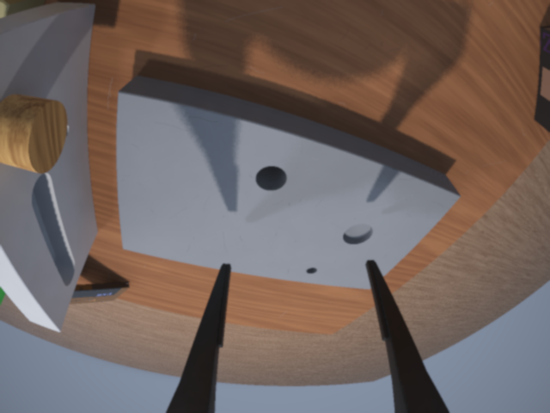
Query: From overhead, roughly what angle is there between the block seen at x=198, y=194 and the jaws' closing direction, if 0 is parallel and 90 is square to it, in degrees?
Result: Approx. 21 deg
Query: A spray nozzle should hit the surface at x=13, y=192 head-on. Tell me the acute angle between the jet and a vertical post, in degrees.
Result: Approx. 90 deg
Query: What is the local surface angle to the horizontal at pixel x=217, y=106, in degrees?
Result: Approx. 90 deg
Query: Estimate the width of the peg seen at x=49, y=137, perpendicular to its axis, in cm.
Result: Approx. 2.4 cm
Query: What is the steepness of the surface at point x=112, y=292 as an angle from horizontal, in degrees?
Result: Approx. 30 deg
